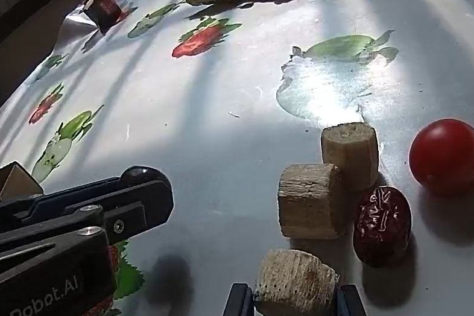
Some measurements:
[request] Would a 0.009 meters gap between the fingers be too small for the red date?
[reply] yes
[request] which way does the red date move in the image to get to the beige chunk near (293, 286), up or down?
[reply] down
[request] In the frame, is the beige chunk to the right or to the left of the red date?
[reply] left
